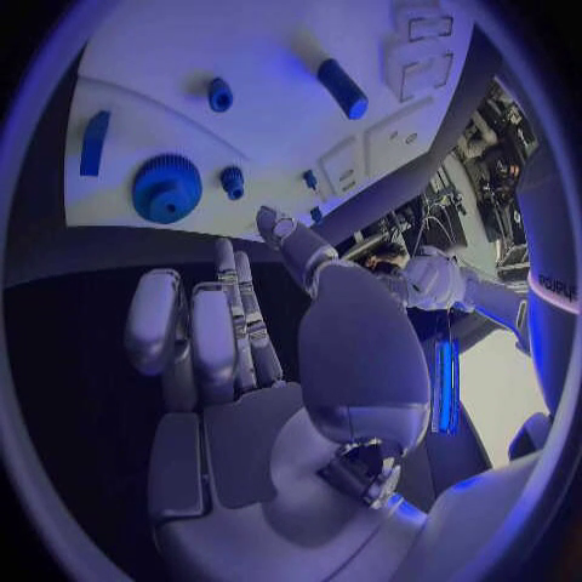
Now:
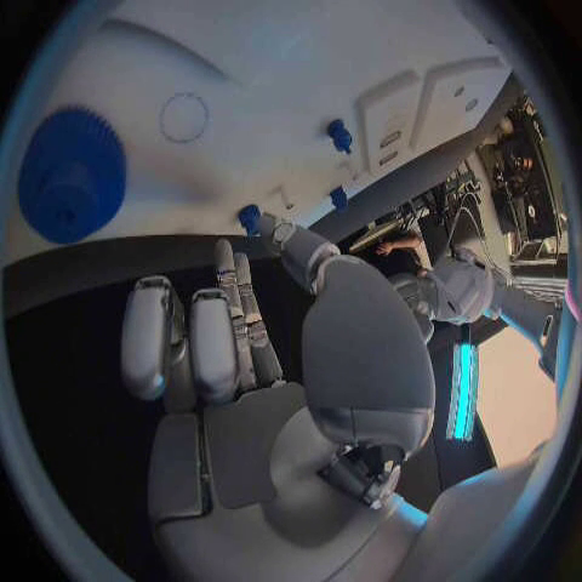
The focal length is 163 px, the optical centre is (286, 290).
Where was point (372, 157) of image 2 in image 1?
[336, 186]
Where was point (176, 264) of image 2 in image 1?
[198, 258]
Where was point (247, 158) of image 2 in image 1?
[258, 193]
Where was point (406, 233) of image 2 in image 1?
[392, 246]
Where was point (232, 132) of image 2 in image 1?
[252, 181]
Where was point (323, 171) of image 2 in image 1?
[302, 198]
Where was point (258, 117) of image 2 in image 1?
[265, 174]
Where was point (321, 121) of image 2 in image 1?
[298, 173]
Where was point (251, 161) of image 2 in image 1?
[259, 195]
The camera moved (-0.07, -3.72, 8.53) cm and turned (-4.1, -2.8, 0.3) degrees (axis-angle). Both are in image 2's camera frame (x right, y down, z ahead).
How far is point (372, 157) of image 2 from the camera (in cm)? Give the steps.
Match in image 1: (336, 186)
Lens distortion: too large to triangulate
Estimated depth ≈ 13.6 cm
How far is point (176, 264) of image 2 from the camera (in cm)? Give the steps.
Match in image 1: (198, 258)
Lens distortion: too large to triangulate
Estimated depth ≈ 18.6 cm
